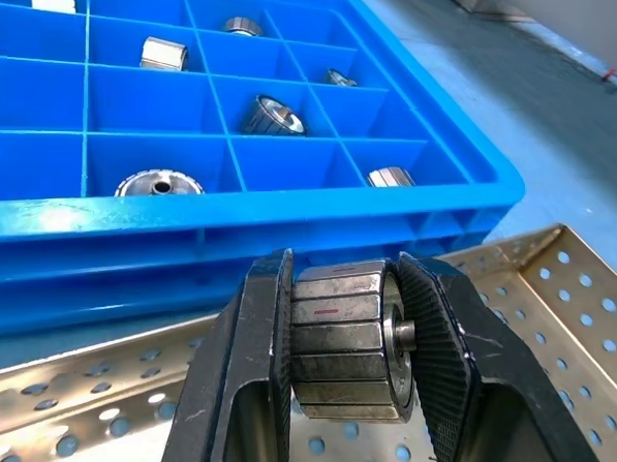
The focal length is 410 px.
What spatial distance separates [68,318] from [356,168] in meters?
0.129

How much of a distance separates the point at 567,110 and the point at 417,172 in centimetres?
30.6

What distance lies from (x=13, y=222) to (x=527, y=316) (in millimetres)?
219

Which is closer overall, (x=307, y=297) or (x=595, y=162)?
(x=307, y=297)

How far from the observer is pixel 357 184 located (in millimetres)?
184

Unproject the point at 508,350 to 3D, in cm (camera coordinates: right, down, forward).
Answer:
(3.1, 1.9, 6.3)

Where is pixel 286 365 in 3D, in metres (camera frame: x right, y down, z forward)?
(-0.004, 0.023, 0.069)

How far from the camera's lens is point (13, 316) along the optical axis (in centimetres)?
12.5

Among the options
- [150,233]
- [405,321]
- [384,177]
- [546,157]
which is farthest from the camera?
[546,157]

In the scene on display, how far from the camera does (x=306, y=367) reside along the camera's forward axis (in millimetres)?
83

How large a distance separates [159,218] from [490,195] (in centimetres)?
13.4

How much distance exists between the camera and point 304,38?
0.299m

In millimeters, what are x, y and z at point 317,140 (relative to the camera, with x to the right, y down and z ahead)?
(4, -43, 190)

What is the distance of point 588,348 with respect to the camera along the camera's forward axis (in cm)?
19.9

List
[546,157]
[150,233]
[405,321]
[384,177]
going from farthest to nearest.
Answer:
[546,157] > [384,177] > [150,233] > [405,321]

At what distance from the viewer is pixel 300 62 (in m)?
0.259

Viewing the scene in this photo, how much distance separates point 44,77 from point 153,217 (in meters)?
0.115

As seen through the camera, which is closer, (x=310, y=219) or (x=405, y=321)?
(x=405, y=321)

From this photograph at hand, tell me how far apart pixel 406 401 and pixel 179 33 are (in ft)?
0.719

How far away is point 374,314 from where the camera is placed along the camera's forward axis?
0.079 m

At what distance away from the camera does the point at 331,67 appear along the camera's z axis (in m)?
0.274

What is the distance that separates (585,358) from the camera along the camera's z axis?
0.197 m

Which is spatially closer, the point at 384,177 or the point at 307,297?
the point at 307,297
